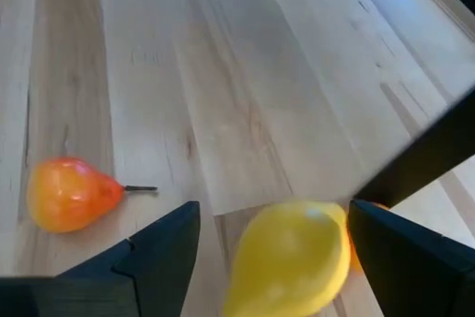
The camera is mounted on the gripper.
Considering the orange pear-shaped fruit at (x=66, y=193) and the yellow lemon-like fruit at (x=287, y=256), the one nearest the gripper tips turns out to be the yellow lemon-like fruit.
